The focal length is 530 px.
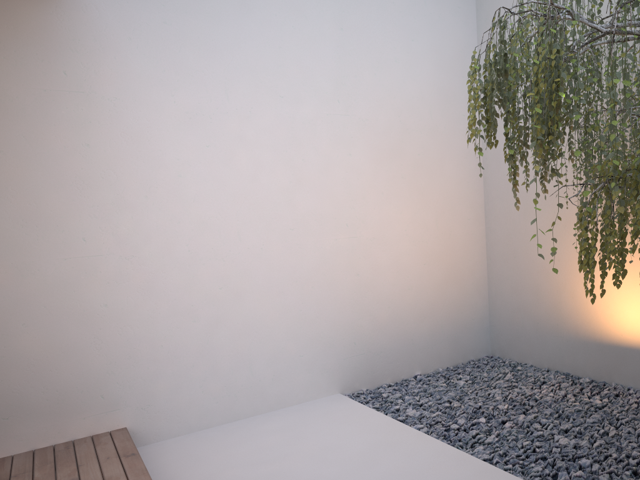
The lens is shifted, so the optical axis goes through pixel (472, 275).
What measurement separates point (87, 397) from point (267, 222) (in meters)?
1.39

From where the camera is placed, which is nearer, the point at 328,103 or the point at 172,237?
the point at 172,237

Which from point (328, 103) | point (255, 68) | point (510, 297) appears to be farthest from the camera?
point (510, 297)

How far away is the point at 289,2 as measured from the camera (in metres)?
3.48

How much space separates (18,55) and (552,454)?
3.41 meters

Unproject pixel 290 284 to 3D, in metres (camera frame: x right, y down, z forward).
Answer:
(-1.21, 0.06, 3.57)

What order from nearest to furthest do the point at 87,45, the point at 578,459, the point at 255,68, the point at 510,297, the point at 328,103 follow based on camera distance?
the point at 578,459, the point at 87,45, the point at 255,68, the point at 328,103, the point at 510,297

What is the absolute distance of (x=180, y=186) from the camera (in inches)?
123

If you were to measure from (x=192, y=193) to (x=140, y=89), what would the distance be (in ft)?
2.06

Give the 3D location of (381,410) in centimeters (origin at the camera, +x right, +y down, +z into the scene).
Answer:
(-56, 90, 351)

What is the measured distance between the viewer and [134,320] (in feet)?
9.89

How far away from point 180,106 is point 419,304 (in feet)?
7.04

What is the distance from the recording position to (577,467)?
2.53 meters

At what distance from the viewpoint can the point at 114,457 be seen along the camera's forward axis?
2589mm

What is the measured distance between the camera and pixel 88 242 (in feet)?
9.39

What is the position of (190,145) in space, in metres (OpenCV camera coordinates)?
(-1.68, -0.78, 3.15)

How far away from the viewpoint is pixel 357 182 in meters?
3.86

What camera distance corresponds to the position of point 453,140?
439 cm

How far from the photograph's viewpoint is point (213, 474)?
2643 millimetres

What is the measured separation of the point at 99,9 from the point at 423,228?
241cm

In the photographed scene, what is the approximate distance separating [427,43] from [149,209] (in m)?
2.39

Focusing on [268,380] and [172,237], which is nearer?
[172,237]
